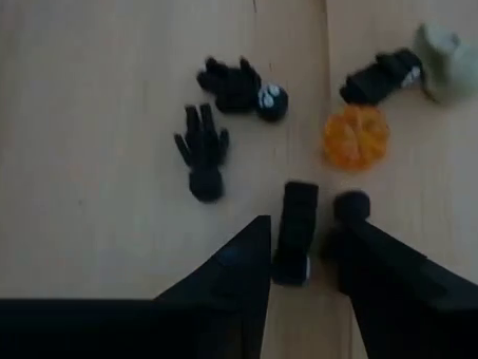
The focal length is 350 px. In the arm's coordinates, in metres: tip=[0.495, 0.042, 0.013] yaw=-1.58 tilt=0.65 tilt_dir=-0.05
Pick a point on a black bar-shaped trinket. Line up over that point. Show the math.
Black bar-shaped trinket: pixel (295, 216)
Where the gripper would land: (300, 232)
Error right in the picture ≈ -0.001 m
Error up in the picture ≈ 0.005 m
Picture right, in the arm's axes = (cos(yaw), sin(yaw)) = (cos(-1.58), sin(-1.58)) = (-0.009, -1.000)
Picture up, in the arm's axes = (-sin(yaw), cos(yaw)) = (1.000, -0.009)
Move = error right * picture right + error up * picture up = -0.001 * (-0.009, -1.000) + 0.005 * (1.000, -0.009) = (0.005, 0.001) m
Goal = tip + move = (0.495, 0.042) + (0.005, 0.001) = (0.500, 0.043) m
Length of the move = sqrt(0.005^2 + 0.001^2) = 0.005 m
Lined up to begin with (within 0.02 m)? 0.005 < 0.02, so yes
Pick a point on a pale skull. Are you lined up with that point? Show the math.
Pale skull: pixel (453, 64)
Where the gripper would land: (300, 232)
Error right in the picture ≈ 0.056 m
Error up in the picture ≈ 0.060 m
Picture right, in the arm's axes = (cos(yaw), sin(yaw)) = (cos(-1.58), sin(-1.58)) = (-0.009, -1.000)
Picture up, in the arm's axes = (-sin(yaw), cos(yaw)) = (1.000, -0.009)
Move = error right * picture right + error up * picture up = 0.056 * (-0.009, -1.000) + 0.060 * (1.000, -0.009) = (0.059, -0.057) m
Goal = tip + move = (0.495, 0.042) + (0.059, -0.057) = (0.554, -0.015) m
Length of the move = sqrt(0.059^2 + (-0.057)^2) = 0.082 m
Lined up (within 0.02 m)? 0.082 >= 0.02, so no
